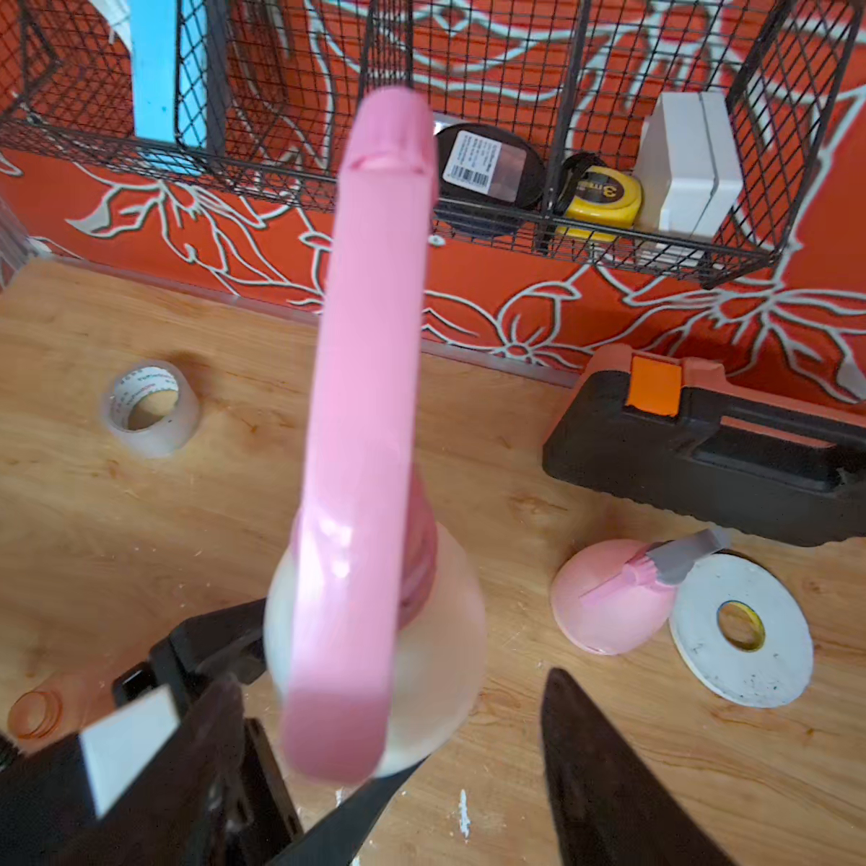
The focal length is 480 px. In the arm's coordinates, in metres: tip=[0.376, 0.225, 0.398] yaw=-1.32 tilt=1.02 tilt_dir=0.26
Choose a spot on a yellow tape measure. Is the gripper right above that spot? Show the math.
Yellow tape measure: at (599, 200)
Where the gripper would land: (407, 736)
Error right in the image ≈ 0.123 m
Error up in the image ≈ 0.264 m
Image right, in the arm's axes = (cos(yaw), sin(yaw)) = (cos(-1.32), sin(-1.32)) = (0.248, -0.969)
Image up, in the arm's axes = (-sin(yaw), cos(yaw)) = (0.969, 0.248)
Move = error right * image right + error up * image up = 0.123 * (0.248, -0.969) + 0.264 * (0.969, 0.248) = (0.286, -0.054) m
Goal = tip + move = (0.376, 0.225) + (0.286, -0.054) = (0.662, 0.171) m
Length of the move = sqrt(0.286^2 + (-0.054)^2) = 0.291 m
Lined up (within 0.02 m)? 0.291 >= 0.02, so no
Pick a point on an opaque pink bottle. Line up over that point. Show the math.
Opaque pink bottle: at (610, 608)
Where the gripper would land: (407, 736)
Error right in the image ≈ 0.147 m
Error up in the image ≈ 0.073 m
Image right, in the arm's axes = (cos(yaw), sin(yaw)) = (cos(-1.32), sin(-1.32)) = (0.248, -0.969)
Image up, in the arm's axes = (-sin(yaw), cos(yaw)) = (0.969, 0.248)
Move = error right * image right + error up * image up = 0.147 * (0.248, -0.969) + 0.073 * (0.969, 0.248) = (0.107, -0.124) m
Goal = tip + move = (0.376, 0.225) + (0.107, -0.124) = (0.483, 0.101) m
Length of the move = sqrt(0.107^2 + (-0.124)^2) = 0.164 m
Lined up before moving (within 0.02 m)? 0.164 >= 0.02, so no
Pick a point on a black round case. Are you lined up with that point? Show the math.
Black round case: at (491, 167)
Where the gripper would land: (407, 736)
Error right in the image ≈ 0.059 m
Error up in the image ≈ 0.300 m
Image right, in the arm's axes = (cos(yaw), sin(yaw)) = (cos(-1.32), sin(-1.32)) = (0.248, -0.969)
Image up, in the arm's axes = (-sin(yaw), cos(yaw)) = (0.969, 0.248)
Move = error right * image right + error up * image up = 0.059 * (0.248, -0.969) + 0.300 * (0.969, 0.248) = (0.305, 0.017) m
Goal = tip + move = (0.376, 0.225) + (0.305, 0.017) = (0.681, 0.242) m
Length of the move = sqrt(0.305^2 + 0.017^2) = 0.305 m
Lined up (within 0.02 m)? 0.305 >= 0.02, so no
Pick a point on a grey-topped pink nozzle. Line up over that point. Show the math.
Grey-topped pink nozzle: at (671, 557)
Where the gripper would land: (407, 736)
Error right in the image ≈ 0.163 m
Error up in the image ≈ 0.086 m
Image right, in the arm's axes = (cos(yaw), sin(yaw)) = (cos(-1.32), sin(-1.32)) = (0.248, -0.969)
Image up, in the arm's axes = (-sin(yaw), cos(yaw)) = (0.969, 0.248)
Move = error right * image right + error up * image up = 0.163 * (0.248, -0.969) + 0.086 * (0.969, 0.248) = (0.124, -0.137) m
Goal = tip + move = (0.376, 0.225) + (0.124, -0.137) = (0.500, 0.088) m
Length of the move = sqrt(0.124^2 + (-0.137)^2) = 0.185 m
Lined up before moving (within 0.02 m)? 0.185 >= 0.02, so no
